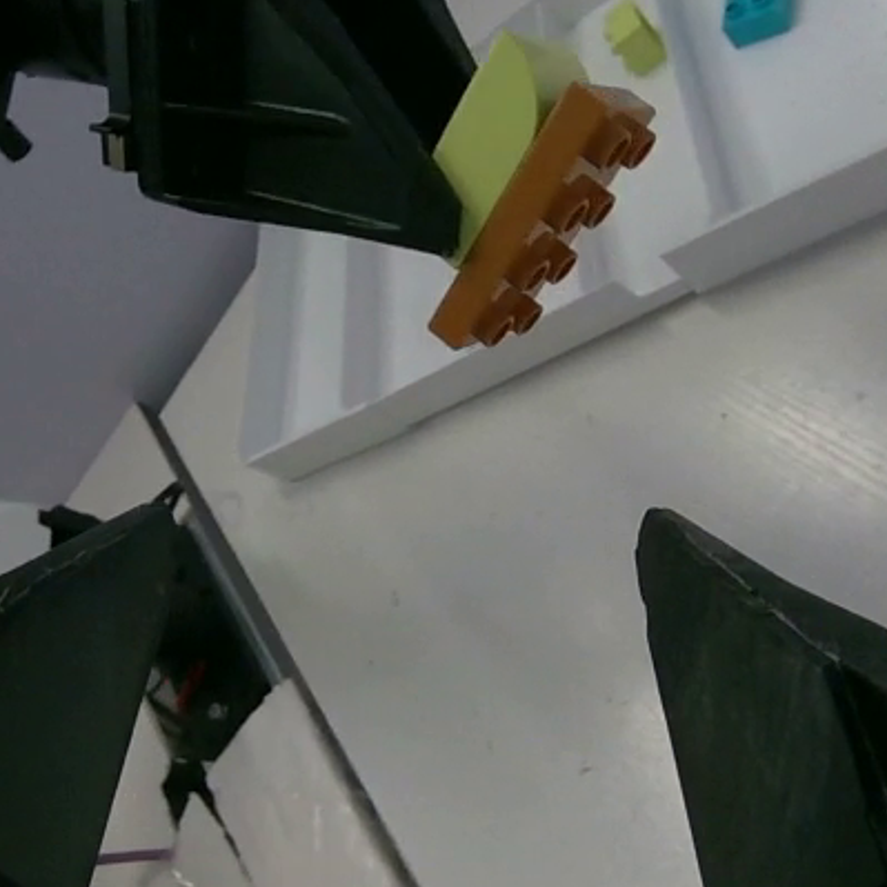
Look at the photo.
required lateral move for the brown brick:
Right.
